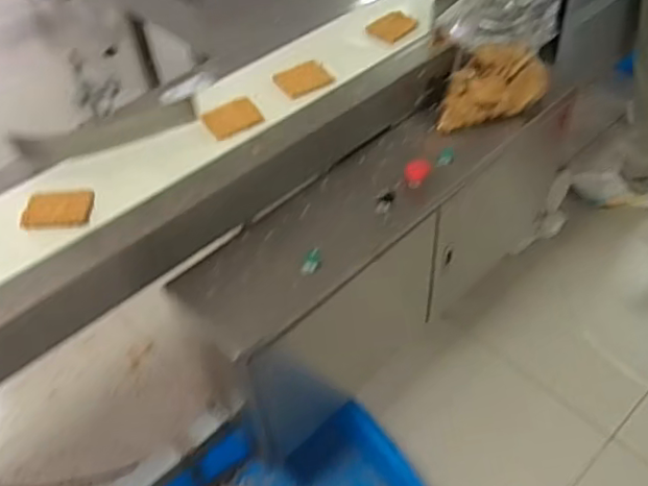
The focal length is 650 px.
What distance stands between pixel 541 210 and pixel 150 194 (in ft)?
3.743

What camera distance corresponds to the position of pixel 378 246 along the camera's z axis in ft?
3.568

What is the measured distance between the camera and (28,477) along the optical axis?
1.559 metres

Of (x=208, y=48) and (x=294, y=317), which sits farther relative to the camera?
(x=208, y=48)

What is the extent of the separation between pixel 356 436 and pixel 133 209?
0.754m

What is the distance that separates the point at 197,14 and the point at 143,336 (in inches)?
34.05

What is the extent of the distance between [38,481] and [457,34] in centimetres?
135.7

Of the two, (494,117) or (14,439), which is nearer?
(494,117)

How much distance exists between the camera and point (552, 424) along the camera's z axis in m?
1.598

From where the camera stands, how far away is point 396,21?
1298mm

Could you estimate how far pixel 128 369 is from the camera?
68.17 inches

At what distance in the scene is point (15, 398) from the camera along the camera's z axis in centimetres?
170.8

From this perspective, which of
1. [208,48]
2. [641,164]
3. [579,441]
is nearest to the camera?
[208,48]

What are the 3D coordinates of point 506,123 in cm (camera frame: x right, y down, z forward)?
(36.9, -24.2, 130.0)

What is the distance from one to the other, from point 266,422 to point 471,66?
0.781 meters

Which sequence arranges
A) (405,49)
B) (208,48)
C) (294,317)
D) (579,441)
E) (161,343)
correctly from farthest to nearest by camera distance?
(161,343) → (579,441) → (208,48) → (405,49) → (294,317)

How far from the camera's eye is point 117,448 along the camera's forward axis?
159.3 cm

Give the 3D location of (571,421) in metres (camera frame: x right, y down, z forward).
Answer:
(0.614, 0.445, 1.591)

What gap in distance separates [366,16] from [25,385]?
1270 mm

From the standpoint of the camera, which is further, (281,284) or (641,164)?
(641,164)

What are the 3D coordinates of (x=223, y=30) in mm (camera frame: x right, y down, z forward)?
(-212, -452, 1395)

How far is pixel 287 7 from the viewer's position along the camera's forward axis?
1.487 m

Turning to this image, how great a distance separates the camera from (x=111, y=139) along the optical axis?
1.073 metres
